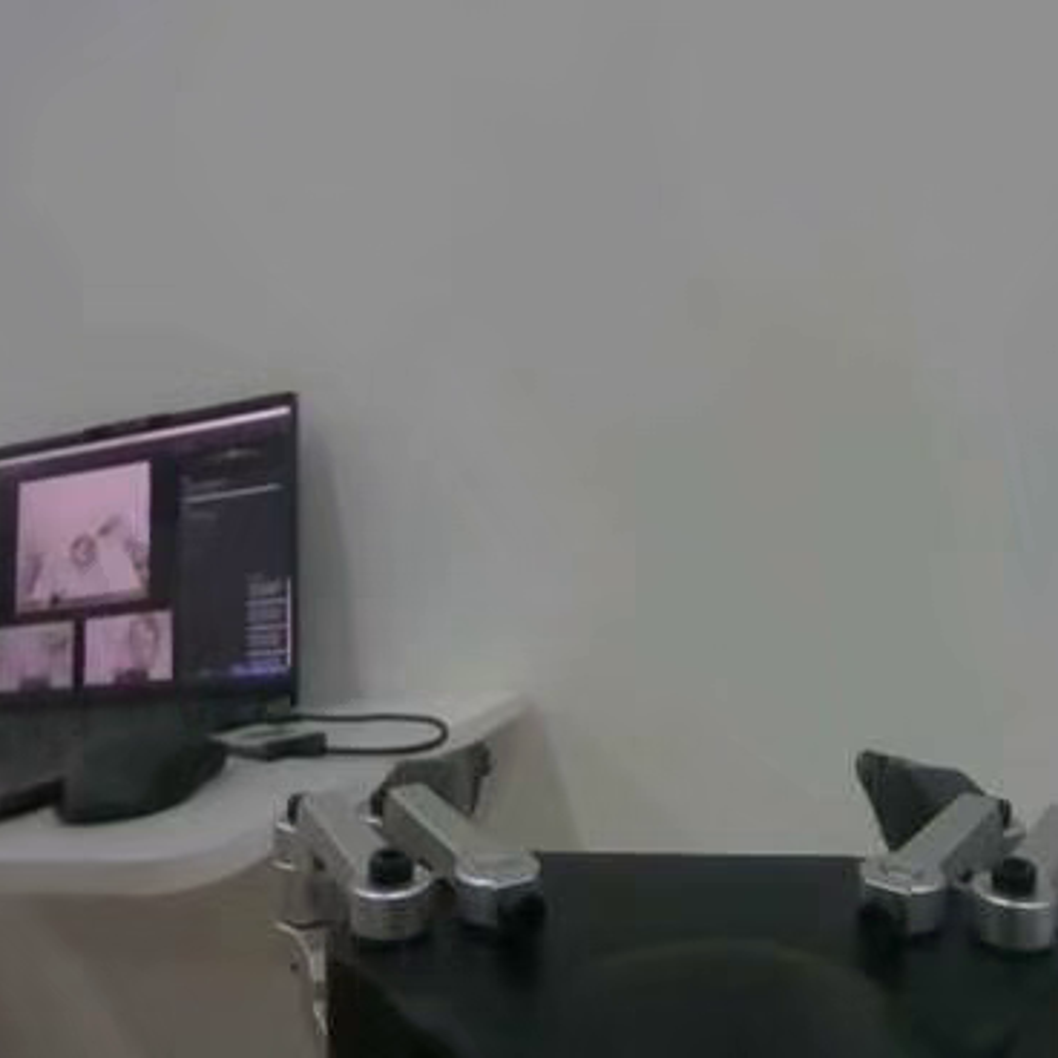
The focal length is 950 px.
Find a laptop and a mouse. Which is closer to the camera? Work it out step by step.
Laptop: pixel (133, 639), depth ≈ 76.3 cm
Mouse: pixel (139, 771), depth ≈ 47.2 cm
Depths: 47.2 < 76.3
Answer: mouse
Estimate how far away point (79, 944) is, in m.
0.823
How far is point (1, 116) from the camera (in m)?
0.872
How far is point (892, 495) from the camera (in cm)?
63.5
